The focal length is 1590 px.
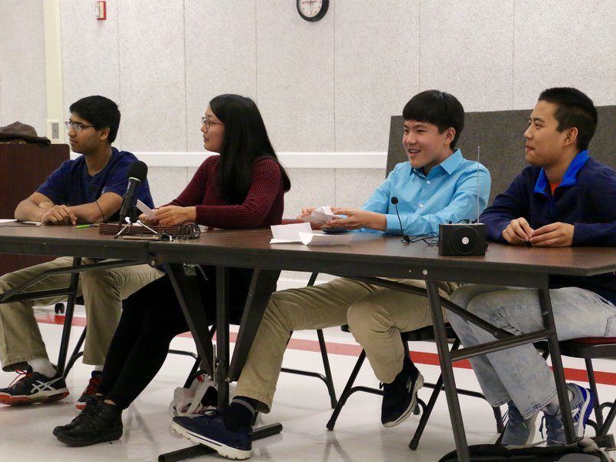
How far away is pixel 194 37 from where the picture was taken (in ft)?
36.7

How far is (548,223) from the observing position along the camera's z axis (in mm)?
4611

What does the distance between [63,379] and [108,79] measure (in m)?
6.20

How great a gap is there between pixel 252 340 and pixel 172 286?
1.84ft

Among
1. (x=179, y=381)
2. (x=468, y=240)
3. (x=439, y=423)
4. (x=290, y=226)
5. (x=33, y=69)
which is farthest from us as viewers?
(x=33, y=69)

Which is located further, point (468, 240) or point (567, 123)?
point (567, 123)

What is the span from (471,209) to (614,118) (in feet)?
8.61

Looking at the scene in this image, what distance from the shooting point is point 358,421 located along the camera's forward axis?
5554mm

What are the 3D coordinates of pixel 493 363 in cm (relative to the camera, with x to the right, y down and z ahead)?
(48, 34, 407)

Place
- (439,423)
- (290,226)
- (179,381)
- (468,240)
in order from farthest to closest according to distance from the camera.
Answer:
(179,381) > (439,423) > (290,226) > (468,240)

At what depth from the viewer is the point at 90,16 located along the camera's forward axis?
1203 cm

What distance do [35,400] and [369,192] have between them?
171 inches

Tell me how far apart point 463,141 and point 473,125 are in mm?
95

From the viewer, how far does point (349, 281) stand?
16.5ft

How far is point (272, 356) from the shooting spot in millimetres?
4684

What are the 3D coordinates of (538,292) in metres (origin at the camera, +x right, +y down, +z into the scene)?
(0.57, 0.15, 3.95)

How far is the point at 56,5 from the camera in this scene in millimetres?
12280

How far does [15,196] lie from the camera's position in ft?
31.0

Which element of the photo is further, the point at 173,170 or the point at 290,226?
the point at 173,170

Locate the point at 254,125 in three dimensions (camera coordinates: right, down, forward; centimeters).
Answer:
(-19, -37, 562)

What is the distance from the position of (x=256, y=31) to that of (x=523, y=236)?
268 inches

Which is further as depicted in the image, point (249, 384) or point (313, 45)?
point (313, 45)

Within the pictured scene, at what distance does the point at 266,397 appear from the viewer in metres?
4.64
